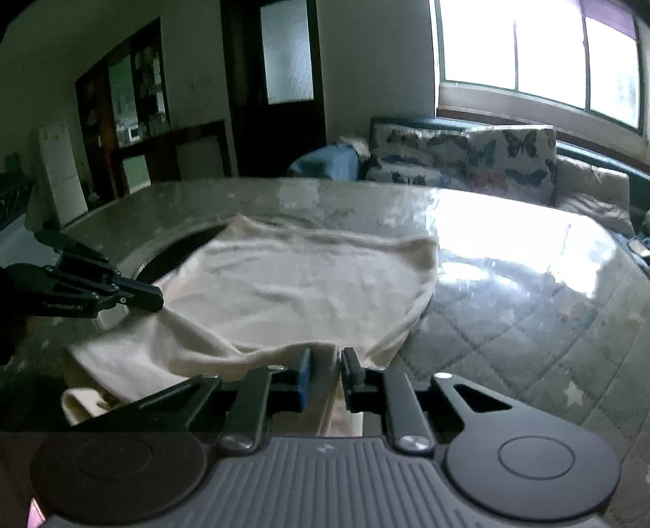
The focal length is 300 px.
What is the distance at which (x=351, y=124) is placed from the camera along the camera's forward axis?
5.962 ft

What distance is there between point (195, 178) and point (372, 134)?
1714 mm

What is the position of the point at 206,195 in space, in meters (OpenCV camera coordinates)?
(-0.258, -0.180, 0.586)

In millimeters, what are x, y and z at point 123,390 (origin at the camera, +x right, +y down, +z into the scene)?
(-134, 73, 153)

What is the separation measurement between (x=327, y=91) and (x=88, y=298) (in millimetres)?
2030

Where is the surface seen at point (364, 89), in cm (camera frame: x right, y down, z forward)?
(23.8, -123.9, 165.1)

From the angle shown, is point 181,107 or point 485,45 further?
point 181,107

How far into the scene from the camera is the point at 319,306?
0.27 meters

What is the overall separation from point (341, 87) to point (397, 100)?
0.38m

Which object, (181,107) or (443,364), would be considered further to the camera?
(181,107)

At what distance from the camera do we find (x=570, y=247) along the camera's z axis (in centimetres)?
32.6

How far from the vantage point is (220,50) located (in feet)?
5.75

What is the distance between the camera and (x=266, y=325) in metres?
0.25

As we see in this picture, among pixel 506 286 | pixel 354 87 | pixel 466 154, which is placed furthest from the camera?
pixel 354 87

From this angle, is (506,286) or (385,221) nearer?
(506,286)

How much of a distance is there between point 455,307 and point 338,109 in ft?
6.34

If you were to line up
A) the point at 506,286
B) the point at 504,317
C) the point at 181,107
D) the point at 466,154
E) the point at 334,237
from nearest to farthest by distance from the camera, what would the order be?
the point at 504,317 → the point at 506,286 → the point at 334,237 → the point at 466,154 → the point at 181,107

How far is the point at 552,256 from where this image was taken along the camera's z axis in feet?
1.02

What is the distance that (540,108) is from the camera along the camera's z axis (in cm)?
159.4

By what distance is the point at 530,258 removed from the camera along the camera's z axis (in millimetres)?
312

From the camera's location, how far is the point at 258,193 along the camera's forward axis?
0.56 meters

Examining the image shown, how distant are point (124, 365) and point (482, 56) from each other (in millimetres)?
2756

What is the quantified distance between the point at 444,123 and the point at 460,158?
28.9 cm
